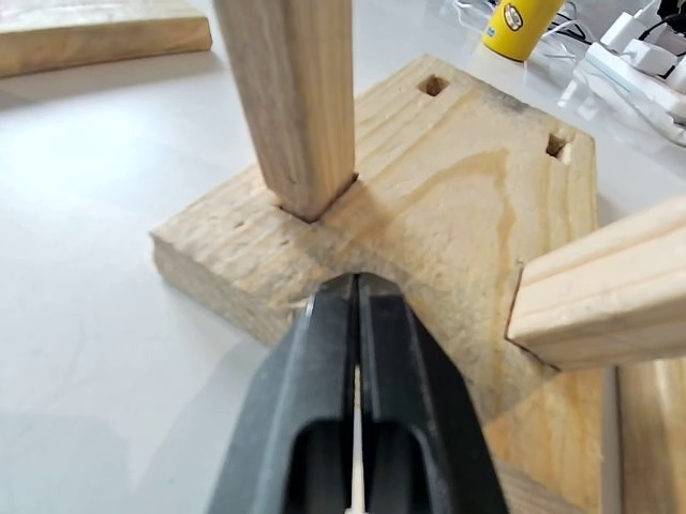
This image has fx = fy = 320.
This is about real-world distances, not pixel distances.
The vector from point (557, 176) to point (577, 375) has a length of 11 cm.
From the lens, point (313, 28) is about 7 cm away.
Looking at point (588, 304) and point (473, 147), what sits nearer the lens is point (588, 304).
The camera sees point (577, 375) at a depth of 10 cm.
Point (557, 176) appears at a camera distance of 17 cm.
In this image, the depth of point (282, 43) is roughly 7 cm.
